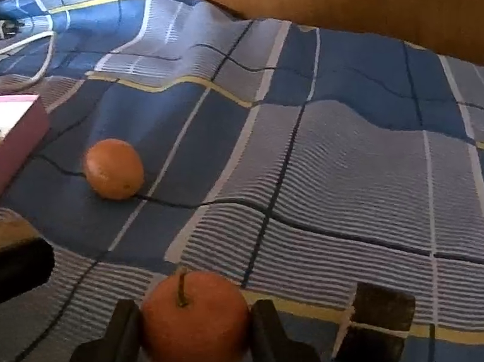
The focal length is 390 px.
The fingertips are 4.1 centimeters off the table.
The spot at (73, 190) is 0.0 centimeters above the table.
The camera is 16.1 centimeters above the table.
